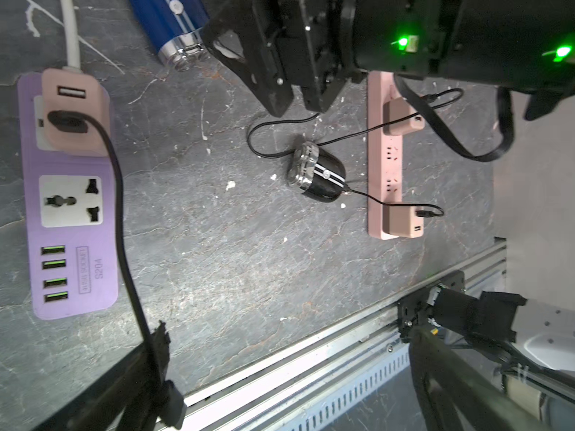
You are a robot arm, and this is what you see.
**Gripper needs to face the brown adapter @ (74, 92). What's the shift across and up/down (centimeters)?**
13.9 cm left and 7.8 cm up.

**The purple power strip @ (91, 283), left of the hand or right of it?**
My answer: left.

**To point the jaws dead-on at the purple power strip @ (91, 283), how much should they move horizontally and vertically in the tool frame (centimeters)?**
It's 14.7 cm left and 4.2 cm down.

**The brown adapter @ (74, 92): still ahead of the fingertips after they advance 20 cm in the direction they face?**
No

